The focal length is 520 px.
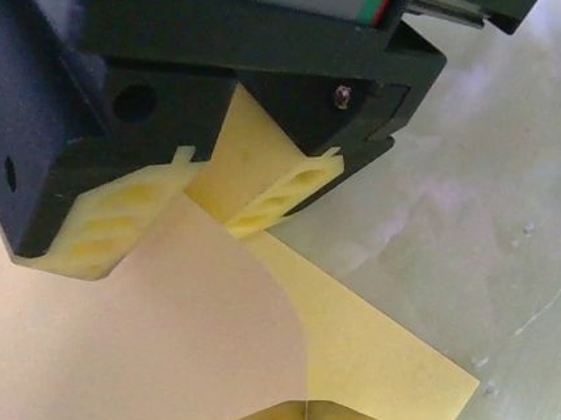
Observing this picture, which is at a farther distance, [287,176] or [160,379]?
[160,379]

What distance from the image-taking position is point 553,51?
5.82 inches

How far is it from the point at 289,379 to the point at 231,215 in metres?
0.048

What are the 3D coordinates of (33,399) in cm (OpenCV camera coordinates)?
(-7.4, 5.7, 15.4)

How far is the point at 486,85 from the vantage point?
5.91 inches

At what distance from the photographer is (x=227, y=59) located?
0.066 meters

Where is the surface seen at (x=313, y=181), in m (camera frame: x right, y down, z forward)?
(0.008, -0.006, 0.118)

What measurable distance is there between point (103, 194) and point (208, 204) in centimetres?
4.8

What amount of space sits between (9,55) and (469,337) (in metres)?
0.115

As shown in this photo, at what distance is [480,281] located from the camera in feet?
0.434

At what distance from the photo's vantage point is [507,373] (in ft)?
0.403

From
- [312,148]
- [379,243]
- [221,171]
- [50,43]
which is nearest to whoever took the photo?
[50,43]

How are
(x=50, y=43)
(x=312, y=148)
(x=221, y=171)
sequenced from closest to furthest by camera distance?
1. (x=50, y=43)
2. (x=312, y=148)
3. (x=221, y=171)

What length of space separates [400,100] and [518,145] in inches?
2.47

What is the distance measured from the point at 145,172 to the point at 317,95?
36 millimetres

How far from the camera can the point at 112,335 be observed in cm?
15.2

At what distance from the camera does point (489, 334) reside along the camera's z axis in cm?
12.7

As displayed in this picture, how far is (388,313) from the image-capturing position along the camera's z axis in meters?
0.136

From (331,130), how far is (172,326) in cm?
8.1

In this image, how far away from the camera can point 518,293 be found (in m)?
0.128

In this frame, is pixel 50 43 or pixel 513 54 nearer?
pixel 50 43

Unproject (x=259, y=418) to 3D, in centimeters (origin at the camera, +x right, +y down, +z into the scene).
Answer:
(-0.3, 3.3, 8.1)

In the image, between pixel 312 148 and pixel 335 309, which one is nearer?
pixel 312 148
